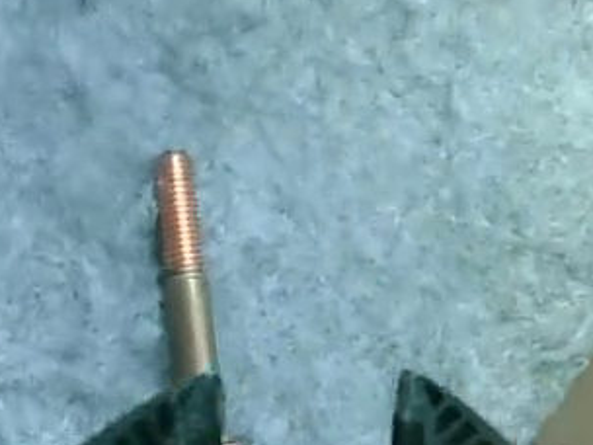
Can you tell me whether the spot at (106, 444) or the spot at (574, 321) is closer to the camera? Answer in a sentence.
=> For the spot at (106, 444) versus the spot at (574, 321), closer to the camera is the spot at (106, 444).
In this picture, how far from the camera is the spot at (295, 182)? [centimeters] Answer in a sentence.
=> The camera depth at the spot at (295, 182) is 21.1 cm.
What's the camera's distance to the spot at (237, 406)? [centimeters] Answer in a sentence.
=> As far as I can tell, the spot at (237, 406) is 20.1 cm from the camera.
